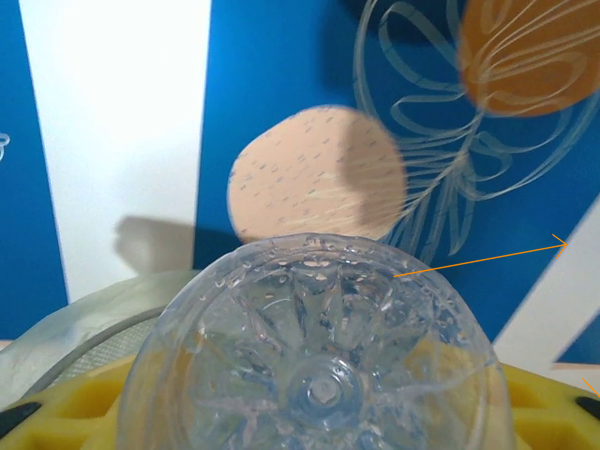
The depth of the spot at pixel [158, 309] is 291mm.
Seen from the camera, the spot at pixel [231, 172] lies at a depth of 328mm.
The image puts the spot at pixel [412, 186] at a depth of 358mm.
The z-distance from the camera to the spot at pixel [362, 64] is 291mm.
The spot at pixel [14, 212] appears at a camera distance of 323mm.
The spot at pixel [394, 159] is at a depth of 340mm.
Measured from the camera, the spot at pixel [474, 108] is 322mm away.
